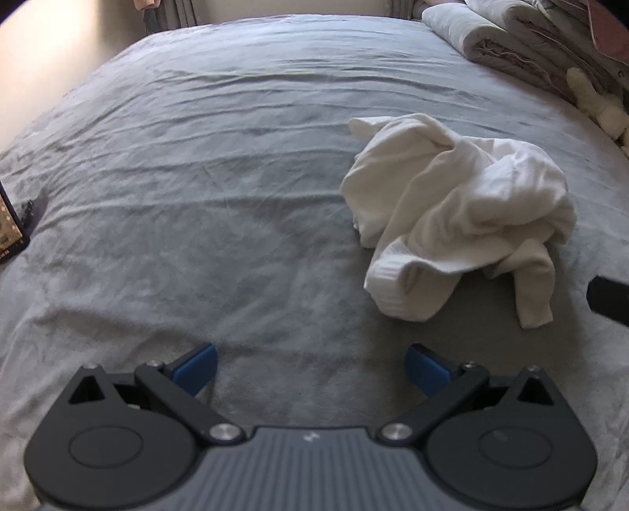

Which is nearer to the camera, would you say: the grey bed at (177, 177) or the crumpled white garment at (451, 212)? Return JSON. {"result": "crumpled white garment"}
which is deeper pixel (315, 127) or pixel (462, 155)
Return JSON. {"result": "pixel (315, 127)"}
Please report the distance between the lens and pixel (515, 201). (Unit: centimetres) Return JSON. {"result_cm": 14.2}
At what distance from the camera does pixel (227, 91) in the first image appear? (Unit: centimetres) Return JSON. {"result_cm": 36.2}
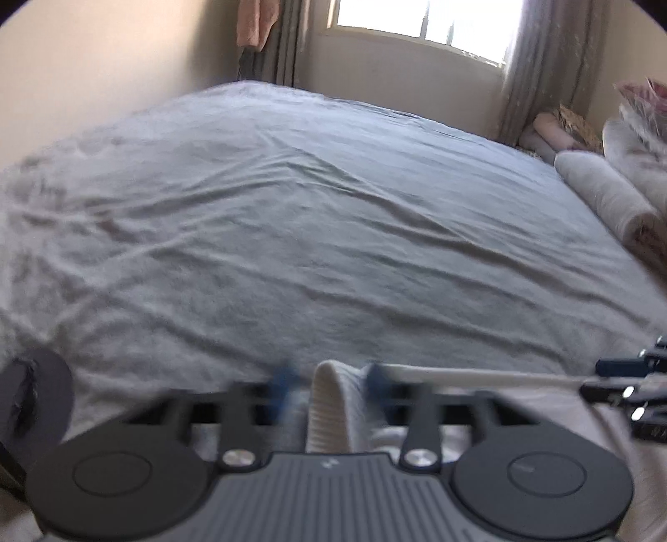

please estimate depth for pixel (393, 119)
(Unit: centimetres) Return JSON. {"result_cm": 91.6}
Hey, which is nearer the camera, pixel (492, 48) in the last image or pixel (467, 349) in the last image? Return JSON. {"result": "pixel (467, 349) in the last image"}
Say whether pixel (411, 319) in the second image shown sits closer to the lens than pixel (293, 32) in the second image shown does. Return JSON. {"result": true}
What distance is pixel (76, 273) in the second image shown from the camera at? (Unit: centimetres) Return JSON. {"result_cm": 18.9}
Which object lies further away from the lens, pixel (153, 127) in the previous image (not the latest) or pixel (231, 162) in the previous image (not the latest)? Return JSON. {"result": "pixel (153, 127) in the previous image (not the latest)"}
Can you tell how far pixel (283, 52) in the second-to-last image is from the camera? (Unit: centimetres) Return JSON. {"result_cm": 49.1}
